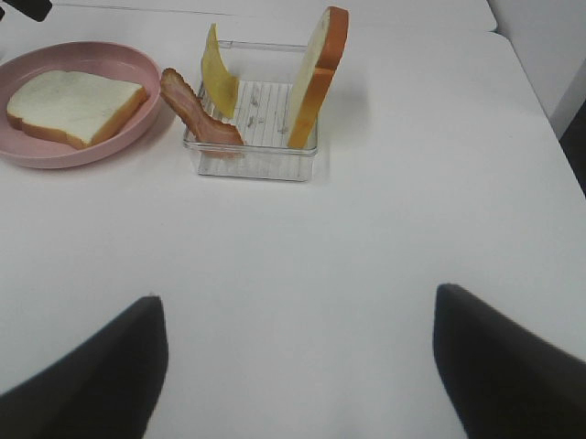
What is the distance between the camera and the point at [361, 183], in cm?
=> Estimated at 47.5 centimetres.
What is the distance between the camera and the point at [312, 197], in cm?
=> Estimated at 46.2 centimetres.
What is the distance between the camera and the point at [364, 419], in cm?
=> Estimated at 32.6 centimetres.
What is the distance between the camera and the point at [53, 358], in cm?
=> Estimated at 35.1 centimetres.
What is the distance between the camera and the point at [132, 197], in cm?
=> Estimated at 45.7 centimetres.
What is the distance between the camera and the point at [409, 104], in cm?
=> Estimated at 56.0 centimetres.
